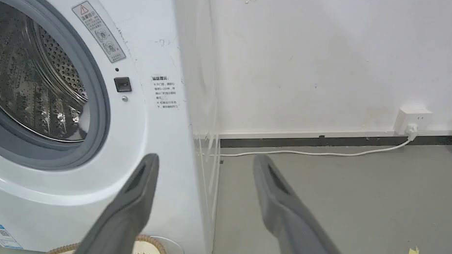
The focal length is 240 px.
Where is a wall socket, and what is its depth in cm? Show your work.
Location: (412, 115)
Edges: (396, 120), (430, 122)
Apparent span = sqrt((430 - 396)^2 + (122 - 120)^2) = 34 px
Actual span ≈ 11.3 cm
Depth = focal length * actual span / apparent span = 240 * 11.3 / 34 = 79.8 cm
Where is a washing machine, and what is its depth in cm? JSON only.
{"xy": [51, 75], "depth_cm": 64.7}
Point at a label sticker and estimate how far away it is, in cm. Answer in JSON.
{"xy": [84, 10], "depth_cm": 30.2}
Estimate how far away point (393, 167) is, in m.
0.809
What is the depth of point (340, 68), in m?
0.780
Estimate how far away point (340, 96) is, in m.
0.829
